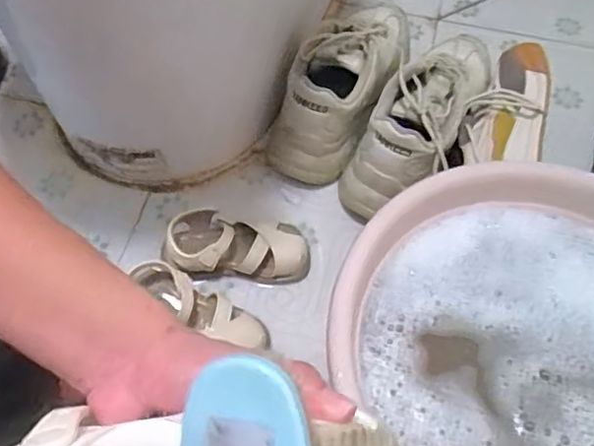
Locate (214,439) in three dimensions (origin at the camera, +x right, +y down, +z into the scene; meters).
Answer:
(-0.030, 0.079, 0.216)

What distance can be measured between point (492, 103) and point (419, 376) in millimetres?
332

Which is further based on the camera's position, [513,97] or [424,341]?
[513,97]

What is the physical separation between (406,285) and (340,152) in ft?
0.712

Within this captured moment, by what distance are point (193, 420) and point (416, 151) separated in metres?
0.447

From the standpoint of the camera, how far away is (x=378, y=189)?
25.11 inches

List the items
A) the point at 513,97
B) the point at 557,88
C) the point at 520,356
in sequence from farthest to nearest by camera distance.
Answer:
1. the point at 557,88
2. the point at 513,97
3. the point at 520,356

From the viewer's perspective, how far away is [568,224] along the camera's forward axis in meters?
0.559

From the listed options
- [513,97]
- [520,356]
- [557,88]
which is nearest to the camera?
[520,356]

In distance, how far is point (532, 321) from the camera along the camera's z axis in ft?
1.691

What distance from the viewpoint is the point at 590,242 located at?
0.552 metres

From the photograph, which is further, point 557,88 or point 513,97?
point 557,88

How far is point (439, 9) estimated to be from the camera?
2.842 feet

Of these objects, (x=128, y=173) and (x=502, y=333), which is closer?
(x=502, y=333)

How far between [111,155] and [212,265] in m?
0.168

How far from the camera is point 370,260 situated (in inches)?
20.35

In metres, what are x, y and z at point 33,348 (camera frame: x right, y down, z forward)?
(-0.141, 0.067, 0.316)

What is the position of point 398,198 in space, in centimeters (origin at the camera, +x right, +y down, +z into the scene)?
(9.2, -2.2, 52.8)

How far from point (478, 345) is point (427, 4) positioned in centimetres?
56.7

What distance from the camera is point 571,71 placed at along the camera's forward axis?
2.662ft

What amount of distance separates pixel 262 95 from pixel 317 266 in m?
0.226

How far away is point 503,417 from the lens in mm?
475

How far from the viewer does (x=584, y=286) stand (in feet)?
1.744
